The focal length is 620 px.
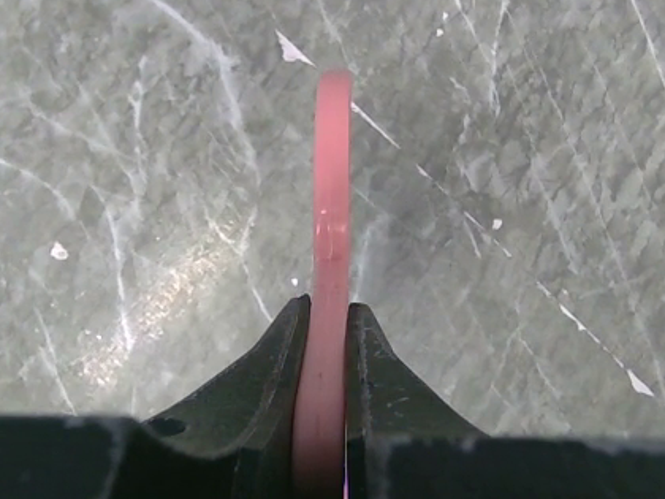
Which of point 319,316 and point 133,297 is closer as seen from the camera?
point 319,316

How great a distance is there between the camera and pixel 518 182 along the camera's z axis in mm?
378

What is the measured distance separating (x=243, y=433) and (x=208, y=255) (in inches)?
11.81

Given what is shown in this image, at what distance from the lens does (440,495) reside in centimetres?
3.2

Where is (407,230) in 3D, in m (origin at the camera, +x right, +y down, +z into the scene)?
(0.046, -0.012, 0.373)

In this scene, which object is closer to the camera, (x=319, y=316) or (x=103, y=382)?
(x=319, y=316)

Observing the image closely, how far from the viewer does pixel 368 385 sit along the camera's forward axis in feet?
0.297

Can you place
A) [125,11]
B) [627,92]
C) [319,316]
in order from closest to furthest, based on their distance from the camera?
[319,316] → [125,11] → [627,92]

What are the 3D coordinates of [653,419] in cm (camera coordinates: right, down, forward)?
(20.6, 10.9, 38.8)

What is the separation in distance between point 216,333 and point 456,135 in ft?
0.611

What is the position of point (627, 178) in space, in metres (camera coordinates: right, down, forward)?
(0.187, -0.045, 0.383)

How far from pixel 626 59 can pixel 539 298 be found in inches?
6.34

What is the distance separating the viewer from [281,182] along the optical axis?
1.205 feet

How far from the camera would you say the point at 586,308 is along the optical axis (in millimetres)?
383

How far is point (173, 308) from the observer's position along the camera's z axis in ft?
1.196

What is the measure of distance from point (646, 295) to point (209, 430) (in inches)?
14.95

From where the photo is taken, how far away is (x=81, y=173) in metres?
0.359

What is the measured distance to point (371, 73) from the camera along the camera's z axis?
0.369 m

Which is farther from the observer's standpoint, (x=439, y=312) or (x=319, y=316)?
(x=439, y=312)

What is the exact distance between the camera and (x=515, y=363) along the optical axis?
1.249 ft

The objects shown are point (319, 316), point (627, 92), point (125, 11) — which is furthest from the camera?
point (627, 92)

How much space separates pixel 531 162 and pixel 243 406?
333mm

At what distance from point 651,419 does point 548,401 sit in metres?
0.071
